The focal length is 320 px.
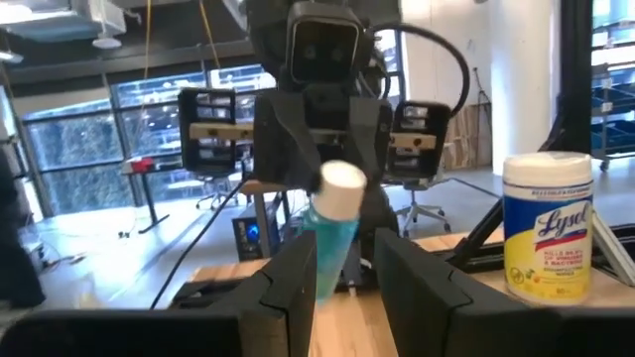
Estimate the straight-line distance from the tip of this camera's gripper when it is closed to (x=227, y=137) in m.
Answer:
0.137

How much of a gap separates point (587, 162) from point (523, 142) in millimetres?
4202

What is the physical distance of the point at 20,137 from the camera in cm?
434.6

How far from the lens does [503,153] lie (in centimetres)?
419.6

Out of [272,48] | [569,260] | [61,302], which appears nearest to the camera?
[272,48]

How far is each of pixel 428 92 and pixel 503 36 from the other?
3.834 feet

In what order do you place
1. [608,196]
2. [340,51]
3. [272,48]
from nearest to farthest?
[340,51], [272,48], [608,196]

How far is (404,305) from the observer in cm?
8.1

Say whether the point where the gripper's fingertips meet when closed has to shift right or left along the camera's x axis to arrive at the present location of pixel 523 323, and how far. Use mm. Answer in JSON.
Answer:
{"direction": "right", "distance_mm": 17}

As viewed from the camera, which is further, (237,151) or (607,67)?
(607,67)

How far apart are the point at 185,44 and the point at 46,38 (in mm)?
1738

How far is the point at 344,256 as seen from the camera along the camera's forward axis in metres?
0.172

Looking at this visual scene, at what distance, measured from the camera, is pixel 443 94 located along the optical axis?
15.638ft

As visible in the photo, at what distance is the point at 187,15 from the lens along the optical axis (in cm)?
426.4

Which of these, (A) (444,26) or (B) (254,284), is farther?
(A) (444,26)

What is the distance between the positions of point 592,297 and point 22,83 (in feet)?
19.714

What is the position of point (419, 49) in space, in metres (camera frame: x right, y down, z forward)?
(1.444, -1.921, 4.633)

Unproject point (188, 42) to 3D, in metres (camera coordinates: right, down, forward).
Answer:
(-1.783, -1.891, 4.325)

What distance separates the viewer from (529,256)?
459 millimetres

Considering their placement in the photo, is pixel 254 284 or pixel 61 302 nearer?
pixel 254 284

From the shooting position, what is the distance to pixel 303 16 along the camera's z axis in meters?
0.209

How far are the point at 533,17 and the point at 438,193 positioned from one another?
2.280 metres

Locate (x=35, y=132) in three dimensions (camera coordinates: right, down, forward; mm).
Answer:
(-3940, -682, 4401)

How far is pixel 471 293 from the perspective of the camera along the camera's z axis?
0.063 meters

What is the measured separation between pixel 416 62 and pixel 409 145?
4.932 metres

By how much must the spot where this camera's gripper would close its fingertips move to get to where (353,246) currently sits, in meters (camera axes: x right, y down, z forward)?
(0.055, 0.104, 0.500)

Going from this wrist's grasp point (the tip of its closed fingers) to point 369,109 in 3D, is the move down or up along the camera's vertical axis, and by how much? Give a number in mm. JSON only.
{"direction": "up", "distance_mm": 65}
